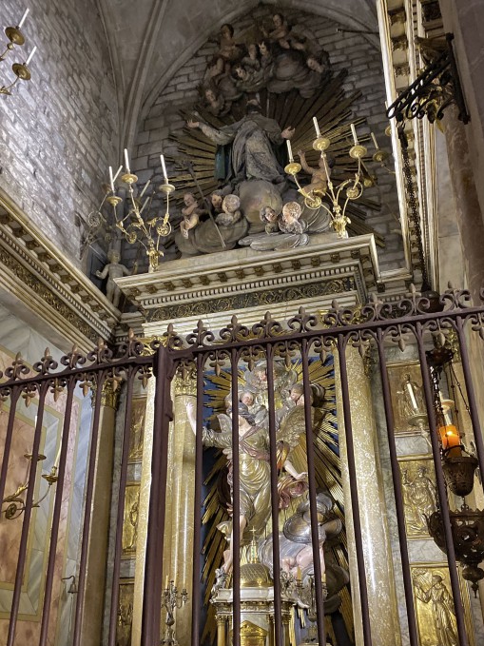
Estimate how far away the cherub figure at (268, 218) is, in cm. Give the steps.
Edges: (265, 206), (275, 233)
Real size ~ 38.2 cm
Size in pixels = sqrt((275 - 265)**2 + (233 - 206)**2) = 29 px
Focal length ~ 630 px
Distance from the camera = focal length * real size / size in pixels = 630 * 38.2 / 29 = 829.9 cm
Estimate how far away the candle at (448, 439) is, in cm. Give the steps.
Edges: (447, 424), (447, 451)
Real size ~ 19.2 cm
Size in pixels = 451 - 424 = 27 px
Distance from the camera = focal length * real size / size in pixels = 630 * 19.2 / 27 = 448.0 cm
